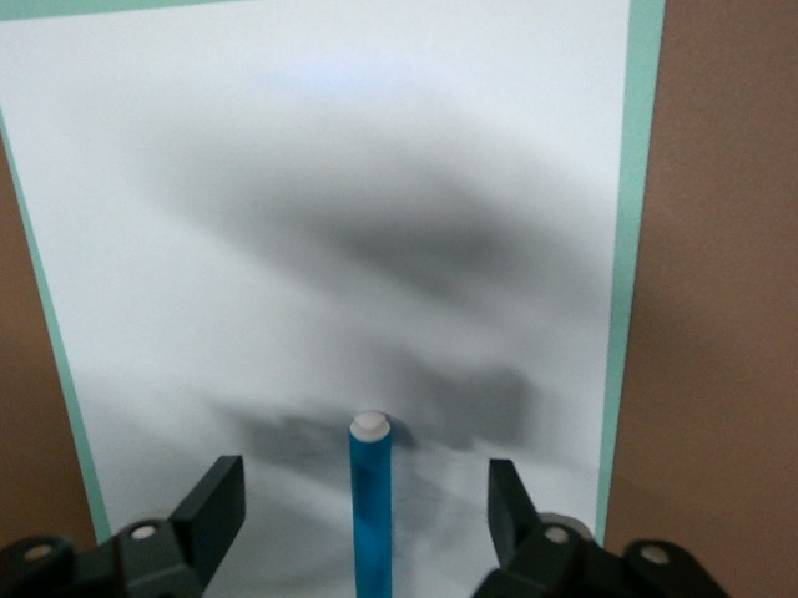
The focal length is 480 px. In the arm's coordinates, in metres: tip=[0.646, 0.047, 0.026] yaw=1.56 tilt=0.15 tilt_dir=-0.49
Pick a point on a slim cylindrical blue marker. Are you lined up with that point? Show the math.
Slim cylindrical blue marker: pixel (369, 498)
Going straight down, the gripper lands at: (375, 451)
Gap right in the image ~ -0.003 m
Gap up in the image ~ -0.020 m
Image right, in the arm's axes = (cos(yaw), sin(yaw)) = (cos(1.56), sin(1.56)) = (0.011, 1.000)
Image up, in the arm's axes = (-sin(yaw), cos(yaw)) = (-1.000, 0.011)
Move = gap right * image right + gap up * image up = -0.003 * (0.011, 1.000) + (-0.020) * (-1.000, 0.011) = (0.020, -0.003) m
Target = tip + move = (0.646, 0.047) + (0.020, -0.003) = (0.666, 0.044) m
Distance to move = sqrt(0.020**2 + (-0.003)**2) = 0.02022 m
Lined up (within 0.02 m)? 0.02022 >= 0.02, so no
